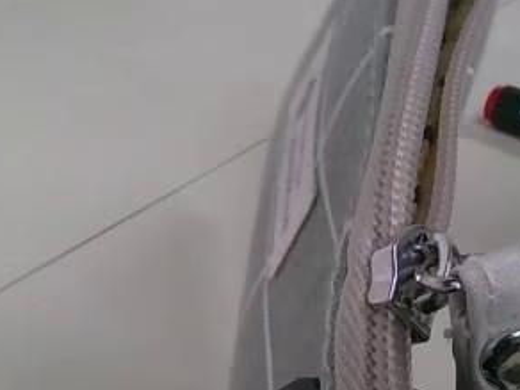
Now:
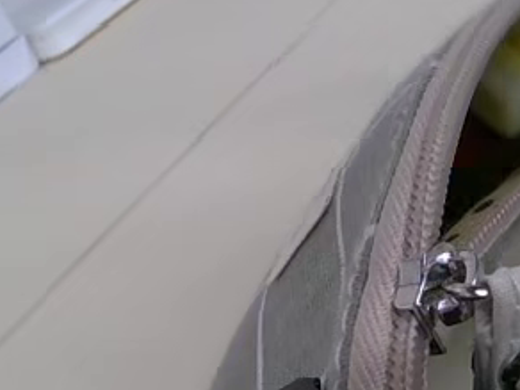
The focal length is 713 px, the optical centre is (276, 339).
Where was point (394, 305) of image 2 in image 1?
moved
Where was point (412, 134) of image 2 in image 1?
moved
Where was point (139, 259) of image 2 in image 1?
hidden
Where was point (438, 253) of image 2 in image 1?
on the gripper
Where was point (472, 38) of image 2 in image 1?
moved
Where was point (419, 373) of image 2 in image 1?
on the gripper
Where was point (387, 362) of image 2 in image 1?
moved
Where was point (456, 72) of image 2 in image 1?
moved
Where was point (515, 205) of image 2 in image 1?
moved
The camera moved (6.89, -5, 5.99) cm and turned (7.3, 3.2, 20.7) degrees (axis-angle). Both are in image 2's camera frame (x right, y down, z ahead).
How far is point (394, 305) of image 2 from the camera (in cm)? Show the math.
Match in image 1: it moved, so can't triangulate
Depth by eye ≈ 7.5 cm
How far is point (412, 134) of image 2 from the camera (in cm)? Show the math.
Match in image 1: it moved, so can't triangulate
Depth by eye ≈ 9.1 cm
